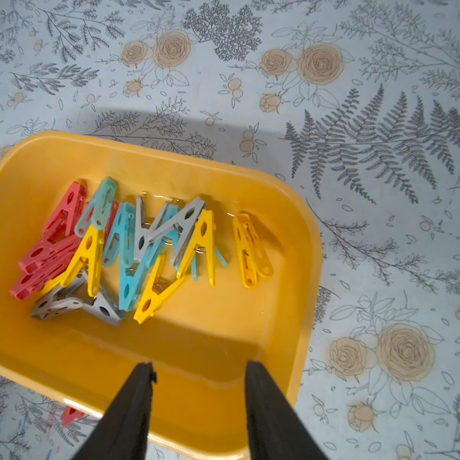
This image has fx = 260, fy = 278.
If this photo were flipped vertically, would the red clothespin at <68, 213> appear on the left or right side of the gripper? Left
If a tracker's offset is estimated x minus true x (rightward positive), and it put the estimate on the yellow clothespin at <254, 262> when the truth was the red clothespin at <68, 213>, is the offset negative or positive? Positive
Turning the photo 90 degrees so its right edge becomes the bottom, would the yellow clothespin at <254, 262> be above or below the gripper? Below
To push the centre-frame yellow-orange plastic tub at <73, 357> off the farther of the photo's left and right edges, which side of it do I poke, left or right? Left
